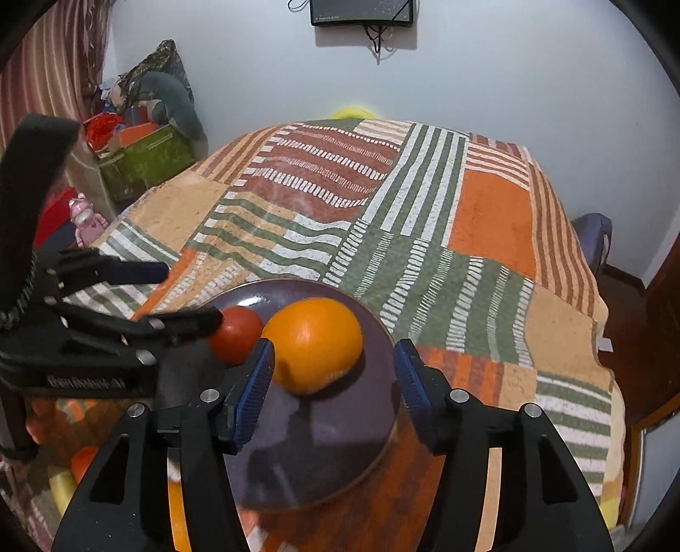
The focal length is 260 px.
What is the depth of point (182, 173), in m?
0.34
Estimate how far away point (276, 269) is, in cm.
27.5
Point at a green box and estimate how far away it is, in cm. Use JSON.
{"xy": [157, 158], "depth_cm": 103.9}
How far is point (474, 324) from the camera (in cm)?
22.0
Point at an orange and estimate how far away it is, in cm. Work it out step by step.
Location: (315, 334)
Edge pixels: (302, 299), (325, 386)
Size in the image = sqrt((325 - 302)^2 + (386 - 299)^2) = 90 px
Real size ≈ 5.5 cm
Depth = focal length * real size / size in the image = 260 * 5.5 / 90 = 15.9 cm
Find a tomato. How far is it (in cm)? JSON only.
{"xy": [239, 332], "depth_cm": 17.6}
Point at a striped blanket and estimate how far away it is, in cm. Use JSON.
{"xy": [447, 230], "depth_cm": 27.2}
